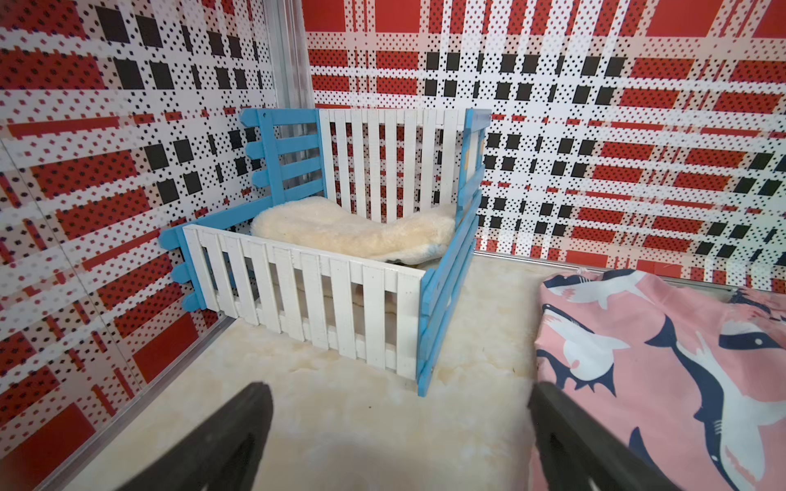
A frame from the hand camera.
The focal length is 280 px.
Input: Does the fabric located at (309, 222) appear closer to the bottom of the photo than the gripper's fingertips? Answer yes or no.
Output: no
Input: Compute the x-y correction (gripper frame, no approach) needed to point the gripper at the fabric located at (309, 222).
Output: left: 0.122 meters; down: 0.063 meters
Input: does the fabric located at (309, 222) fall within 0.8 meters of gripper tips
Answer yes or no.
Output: yes
